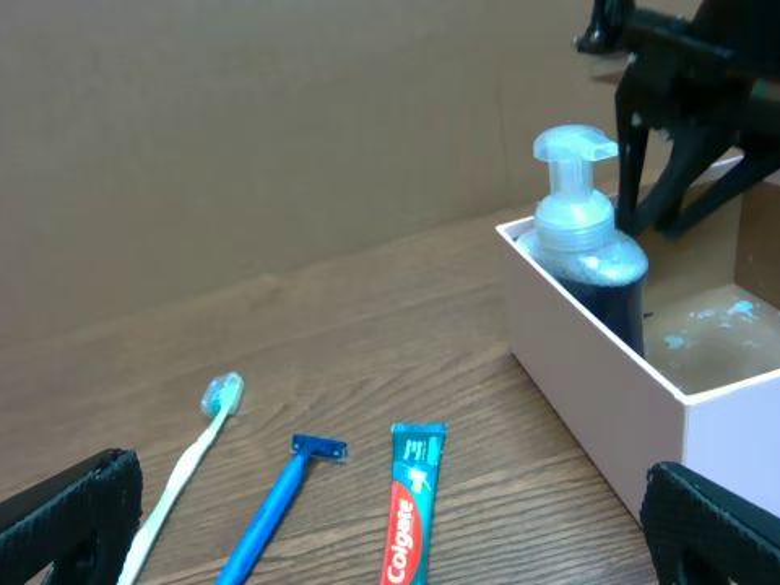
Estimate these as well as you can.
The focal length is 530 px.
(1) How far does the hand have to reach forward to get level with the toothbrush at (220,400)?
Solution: The forward distance from the fingertips along the approach axis to the toothbrush at (220,400) is 26.1 cm.
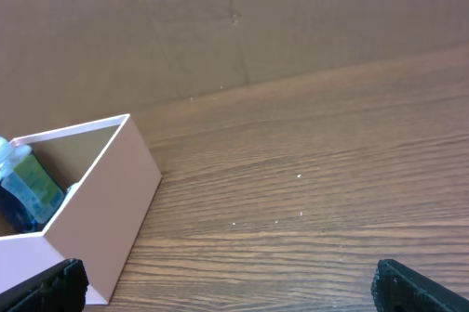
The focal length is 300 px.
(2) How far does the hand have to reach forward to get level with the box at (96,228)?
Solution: The forward distance from the fingertips along the approach axis to the box at (96,228) is 15.8 cm.
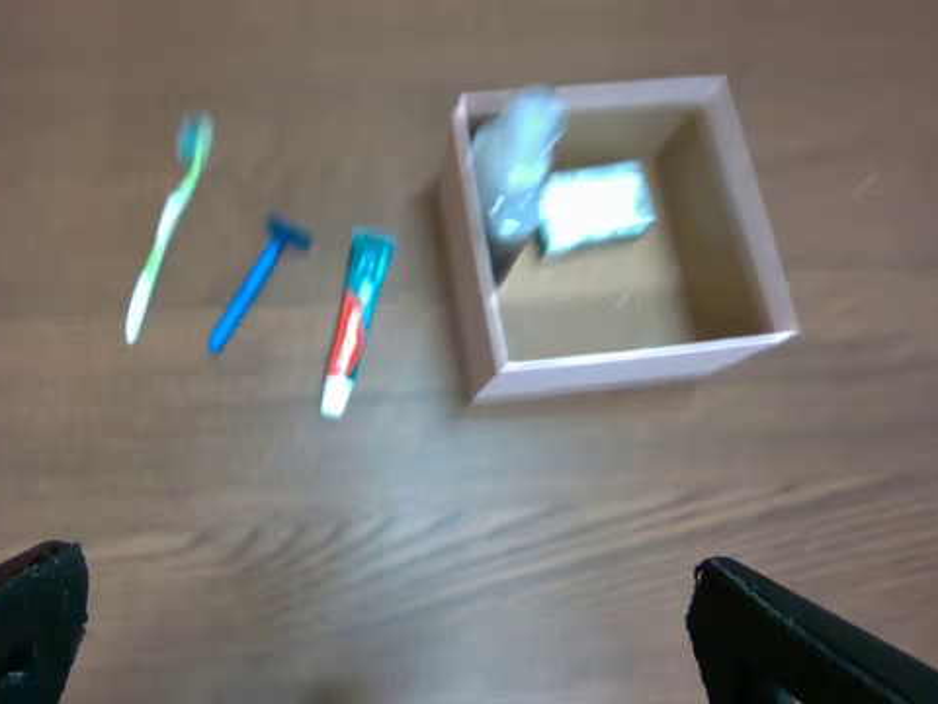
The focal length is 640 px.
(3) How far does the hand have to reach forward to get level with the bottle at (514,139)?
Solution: The forward distance from the fingertips along the approach axis to the bottle at (514,139) is 29.5 cm.
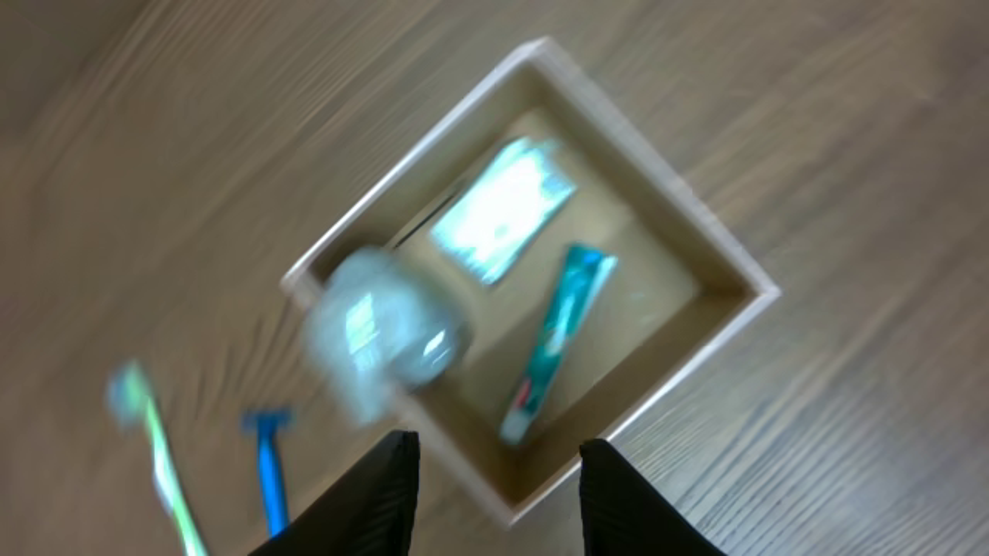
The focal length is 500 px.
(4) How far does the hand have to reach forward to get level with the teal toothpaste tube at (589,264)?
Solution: The forward distance from the fingertips along the approach axis to the teal toothpaste tube at (589,264) is 24.8 cm.
